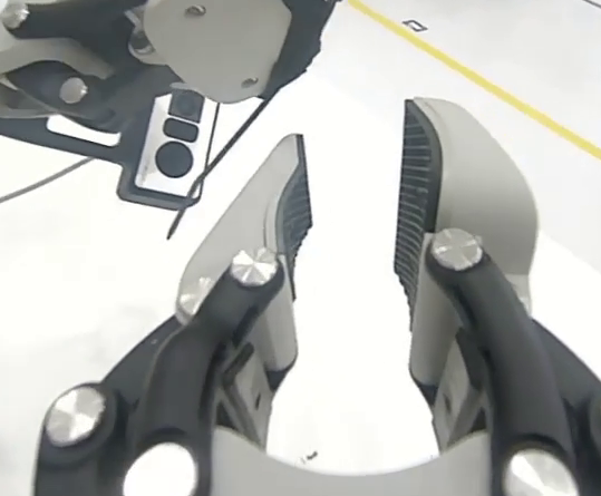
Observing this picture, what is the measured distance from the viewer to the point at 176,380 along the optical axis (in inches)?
2.96

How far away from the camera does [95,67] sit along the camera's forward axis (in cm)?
14.8

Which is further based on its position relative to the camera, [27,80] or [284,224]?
[27,80]

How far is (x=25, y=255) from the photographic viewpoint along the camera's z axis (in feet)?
1.49

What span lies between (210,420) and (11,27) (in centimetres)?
12.4

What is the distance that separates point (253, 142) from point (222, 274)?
1.768ft

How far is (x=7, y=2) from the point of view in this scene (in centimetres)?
14.2

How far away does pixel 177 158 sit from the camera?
251 mm

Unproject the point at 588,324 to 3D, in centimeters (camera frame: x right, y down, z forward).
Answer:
(30.4, 7.7, 52.1)

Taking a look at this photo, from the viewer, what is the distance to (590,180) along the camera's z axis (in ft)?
6.41

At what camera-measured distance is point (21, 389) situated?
391mm

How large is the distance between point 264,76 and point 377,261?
1.273 ft

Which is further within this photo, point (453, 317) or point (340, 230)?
point (340, 230)

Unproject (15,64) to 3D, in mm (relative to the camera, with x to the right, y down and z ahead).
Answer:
(-82, -54, 145)

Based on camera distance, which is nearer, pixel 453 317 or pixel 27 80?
pixel 453 317

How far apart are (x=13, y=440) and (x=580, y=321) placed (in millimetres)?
496

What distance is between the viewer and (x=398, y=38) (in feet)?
8.07

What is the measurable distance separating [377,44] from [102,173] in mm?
2172

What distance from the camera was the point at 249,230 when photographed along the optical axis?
98 millimetres

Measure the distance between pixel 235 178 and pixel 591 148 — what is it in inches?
84.01

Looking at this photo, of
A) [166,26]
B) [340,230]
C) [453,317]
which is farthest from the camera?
[340,230]

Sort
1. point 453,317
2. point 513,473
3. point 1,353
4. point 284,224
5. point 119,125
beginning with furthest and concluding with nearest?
point 1,353 → point 119,125 → point 284,224 → point 453,317 → point 513,473

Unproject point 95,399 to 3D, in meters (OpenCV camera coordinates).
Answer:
(-0.027, 0.019, 0.078)
